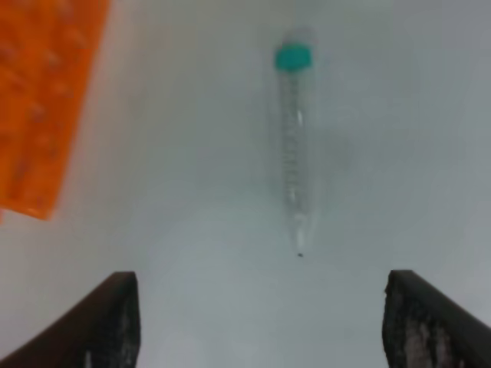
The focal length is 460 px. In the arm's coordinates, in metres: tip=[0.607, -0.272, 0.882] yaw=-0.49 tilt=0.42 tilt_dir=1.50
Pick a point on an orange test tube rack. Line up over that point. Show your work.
Orange test tube rack: at (45, 100)
Where the gripper would land: (298, 235)
Offset right in the picture ≈ -0.144 m
Offset up in the picture ≈ 0.081 m
Picture right, in the arm's axes = (cos(yaw), sin(yaw)) = (cos(-0.49), sin(-0.49)) = (0.882, -0.471)
Picture up, in the arm's axes = (-sin(yaw), cos(yaw)) = (0.471, 0.882)
Move = offset right × picture right + offset up × picture up = -0.144 × (0.882, -0.471) + 0.081 × (0.471, 0.882) = (-0.089, 0.139) m
New position = tip + move = (0.607, -0.272) + (-0.089, 0.139) = (0.518, -0.133) m
Length of the move = √((-0.089)² + 0.139²) = 0.165 m
Lined up before moving (within 0.02 m)? 0.165 ≥ 0.02, so no
